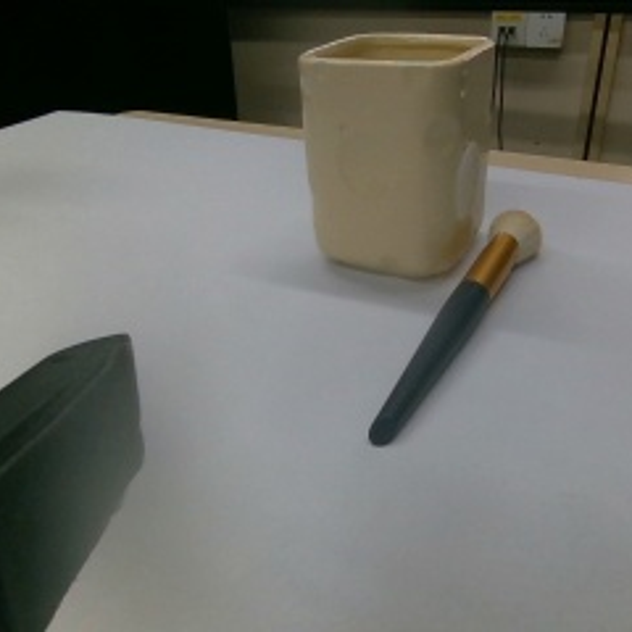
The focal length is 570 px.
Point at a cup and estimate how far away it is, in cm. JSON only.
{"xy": [396, 85], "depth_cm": 24.6}
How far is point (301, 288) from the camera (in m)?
0.304
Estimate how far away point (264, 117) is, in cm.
178.5
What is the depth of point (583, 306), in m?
0.276
